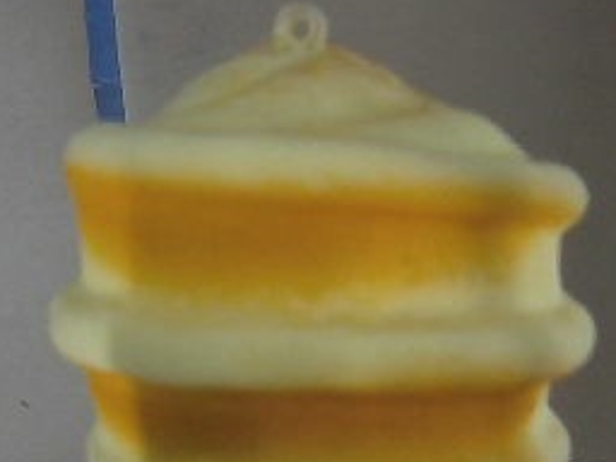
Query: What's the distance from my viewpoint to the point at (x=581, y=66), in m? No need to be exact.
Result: 0.40 m
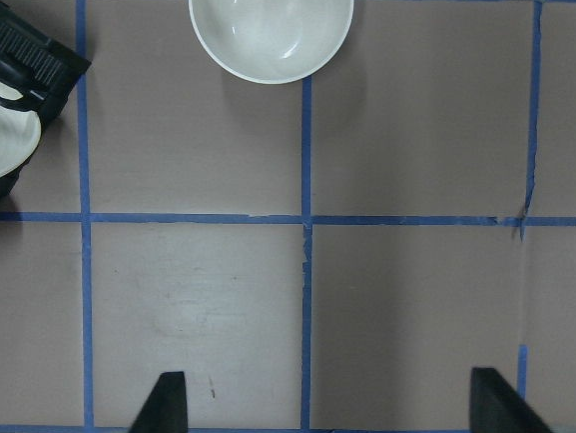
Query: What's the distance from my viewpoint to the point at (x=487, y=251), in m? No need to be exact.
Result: 0.50 m
